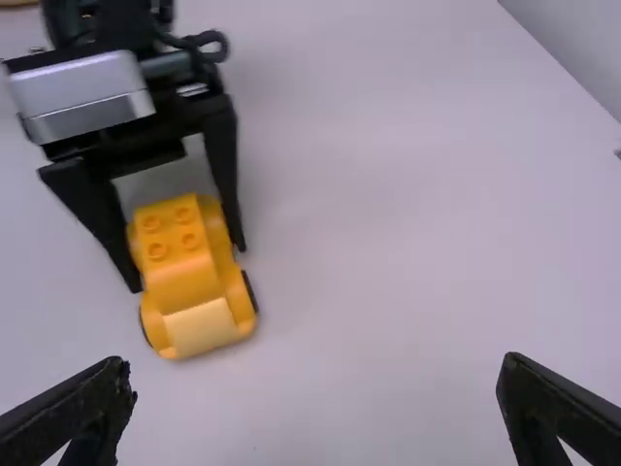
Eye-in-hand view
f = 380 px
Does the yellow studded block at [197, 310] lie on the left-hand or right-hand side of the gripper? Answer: left
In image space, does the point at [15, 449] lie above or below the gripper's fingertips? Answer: below
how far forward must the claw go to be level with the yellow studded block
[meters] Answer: around 0.087m
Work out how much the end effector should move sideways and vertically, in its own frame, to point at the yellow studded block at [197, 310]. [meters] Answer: 0.059m left; 0.045m down
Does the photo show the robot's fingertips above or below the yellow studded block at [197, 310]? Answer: below
